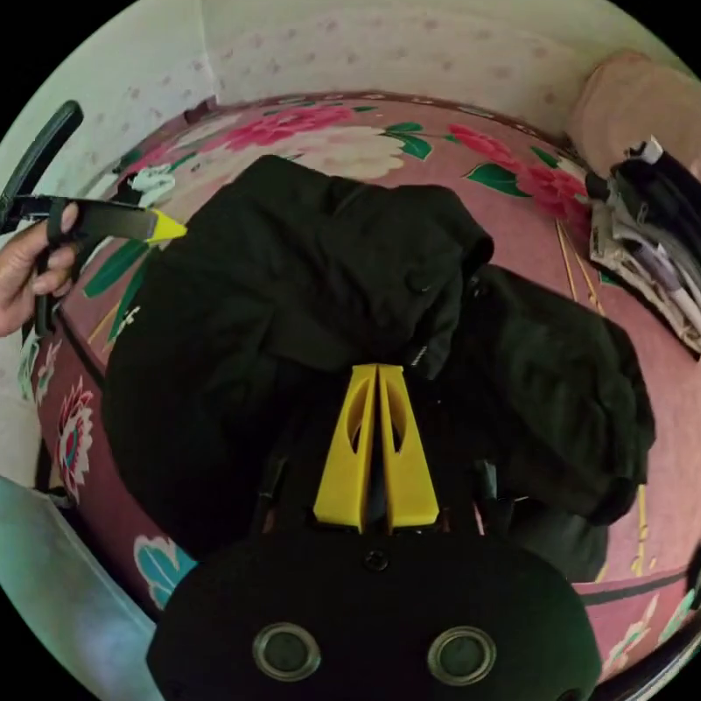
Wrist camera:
Input: What is the distance between the camera and point [506, 203]? A rough figure will do.
Output: 42 cm.
Input: Tell me the distance from the viewpoint to point [539, 206]. A rough figure will do.
Output: 43 cm.
Input: the depth at point [421, 544]? A rough figure will do.
Output: 4 cm.
Input: Between point [573, 260] and point [478, 192], which is further from where the shot was taken?
Output: Point [478, 192].
Input: Please tell me the depth of point [558, 225] as seen from the camera. A rough figure will do.
Output: 39 cm.
